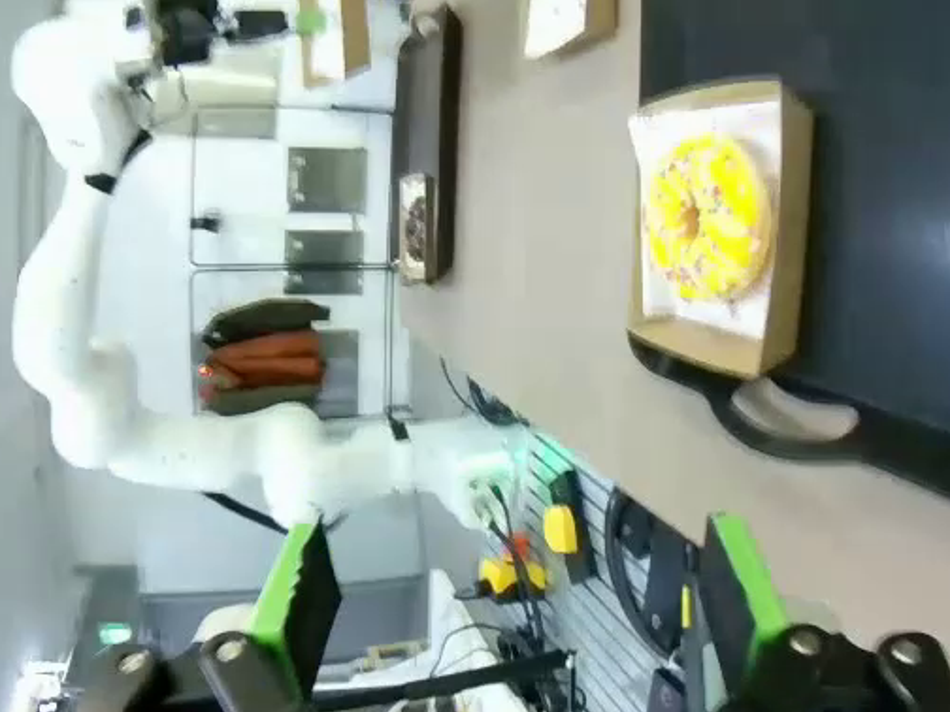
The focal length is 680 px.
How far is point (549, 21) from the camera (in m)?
0.569
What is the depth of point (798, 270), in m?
0.323
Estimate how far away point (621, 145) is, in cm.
50.3
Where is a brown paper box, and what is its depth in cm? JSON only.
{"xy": [711, 347], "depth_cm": 36.6}
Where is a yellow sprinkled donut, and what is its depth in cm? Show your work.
Location: (707, 213)
Opposite edges: (707, 134), (707, 298)
Apparent span = 298 - 134 = 164 px
Actual span ≈ 9.0 cm
Distance from the camera = focal length * actual span / apparent span = 680 * 9.0 / 164 = 37.3 cm
